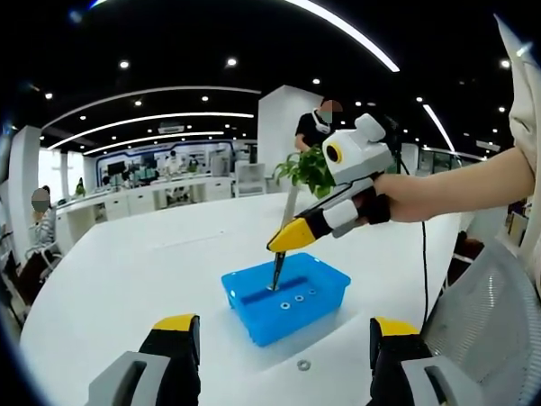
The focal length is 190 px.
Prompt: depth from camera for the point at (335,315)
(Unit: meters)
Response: 0.242 m.

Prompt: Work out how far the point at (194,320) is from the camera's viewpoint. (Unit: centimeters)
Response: 8.9 cm.

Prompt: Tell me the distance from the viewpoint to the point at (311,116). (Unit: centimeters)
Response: 166.8 cm.

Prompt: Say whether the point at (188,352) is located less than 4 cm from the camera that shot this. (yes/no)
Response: No.

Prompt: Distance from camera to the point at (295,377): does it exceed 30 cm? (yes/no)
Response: No.

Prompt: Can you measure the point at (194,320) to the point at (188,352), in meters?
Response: 0.030 m.

